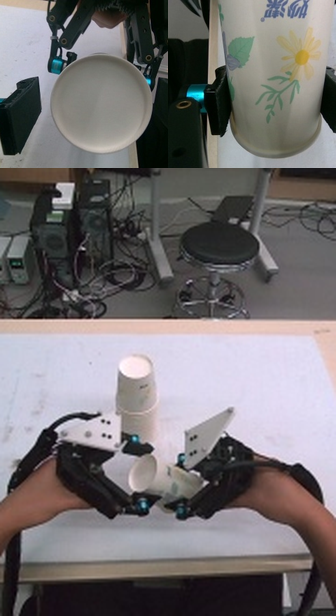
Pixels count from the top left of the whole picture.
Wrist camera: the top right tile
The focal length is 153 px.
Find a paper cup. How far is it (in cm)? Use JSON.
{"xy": [273, 73], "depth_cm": 7.2}
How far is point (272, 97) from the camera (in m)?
0.076
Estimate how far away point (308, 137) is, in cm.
9.1
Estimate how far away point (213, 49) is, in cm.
22.7
